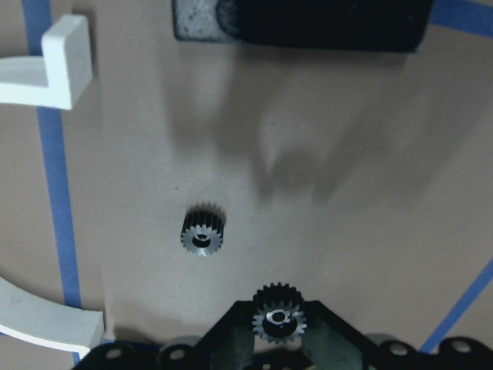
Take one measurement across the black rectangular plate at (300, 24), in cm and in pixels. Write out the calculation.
Actual size ≈ 8.9 cm
Opposite edges: (173, 26), (426, 26)
Size in pixels = 426 - 173 = 253 px
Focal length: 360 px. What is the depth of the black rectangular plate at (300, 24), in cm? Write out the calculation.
Distance = focal length · actual size / size in pixels = 360 · 8.9 / 253 = 12.7 cm
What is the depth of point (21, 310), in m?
0.225
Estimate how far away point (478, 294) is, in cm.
24.4
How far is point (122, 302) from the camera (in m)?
0.242
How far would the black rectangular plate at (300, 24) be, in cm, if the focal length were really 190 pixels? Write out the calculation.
Distance = focal length · actual size / size in pixels = 190 · 8.9 / 253 = 6.7 cm
